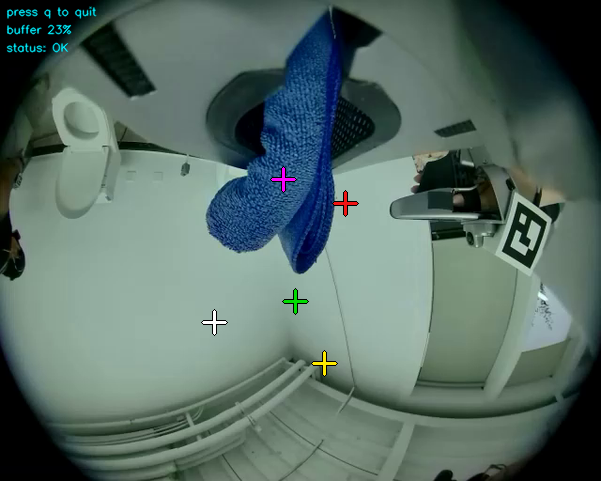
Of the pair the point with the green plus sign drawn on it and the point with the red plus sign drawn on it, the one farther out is the point with the green plus sign drawn on it.
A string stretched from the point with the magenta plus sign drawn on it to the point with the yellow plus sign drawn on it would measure seventy-six inches.
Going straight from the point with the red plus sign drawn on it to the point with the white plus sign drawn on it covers sixty-five inches.
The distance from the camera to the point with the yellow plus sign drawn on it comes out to fifty-three inches.
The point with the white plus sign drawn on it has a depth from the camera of forty-five inches.
